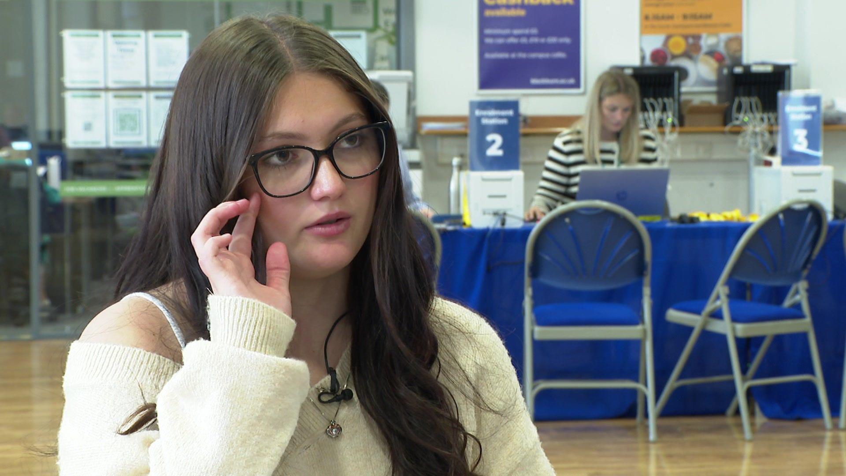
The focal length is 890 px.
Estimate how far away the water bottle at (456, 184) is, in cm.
461.3
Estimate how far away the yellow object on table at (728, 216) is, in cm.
355.7
